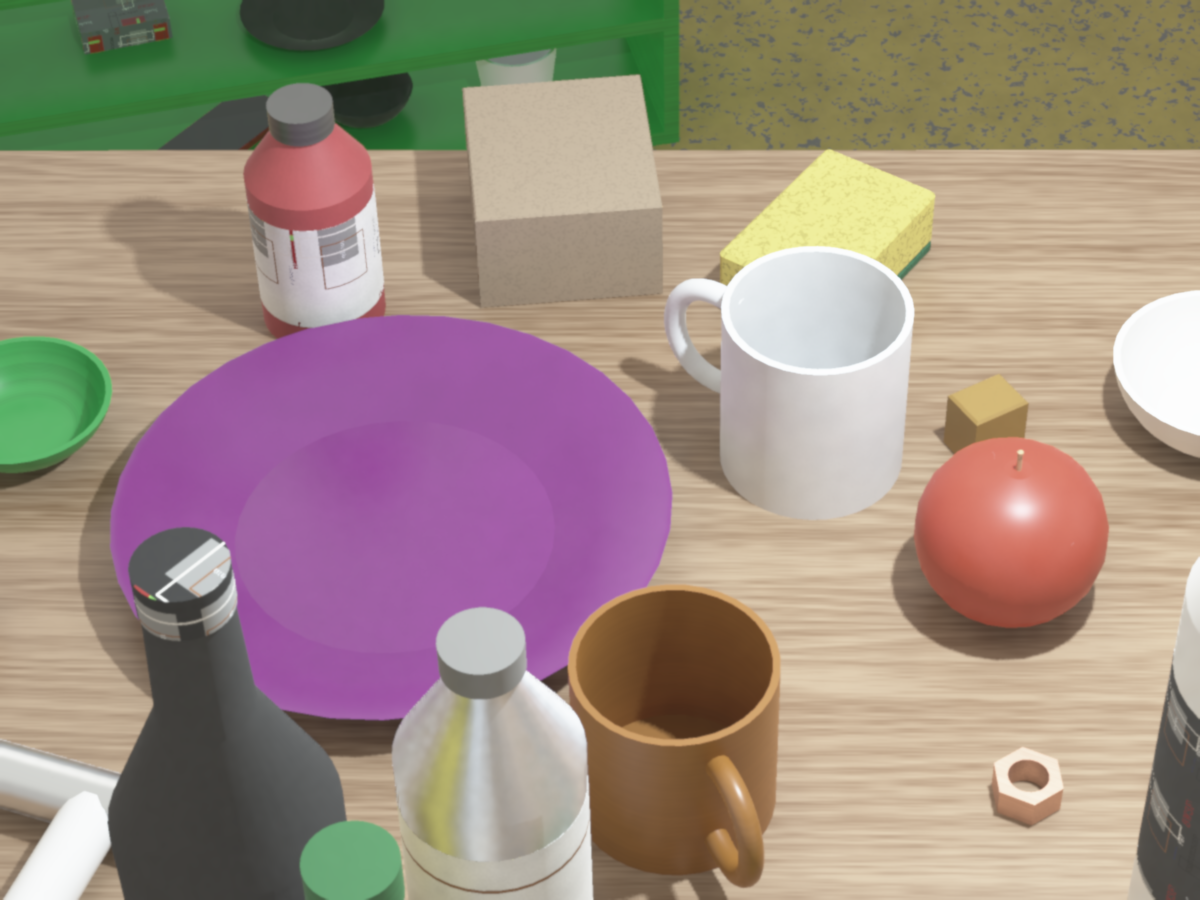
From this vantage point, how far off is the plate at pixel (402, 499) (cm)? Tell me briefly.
Roughly 124 cm from the viewpoint.
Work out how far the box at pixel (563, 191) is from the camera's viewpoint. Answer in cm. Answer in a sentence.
It's about 131 cm away.
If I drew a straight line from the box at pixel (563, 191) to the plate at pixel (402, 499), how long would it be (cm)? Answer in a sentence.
That's roughly 18 cm.
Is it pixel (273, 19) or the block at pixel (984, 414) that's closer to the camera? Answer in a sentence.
I'd say the block at pixel (984, 414).
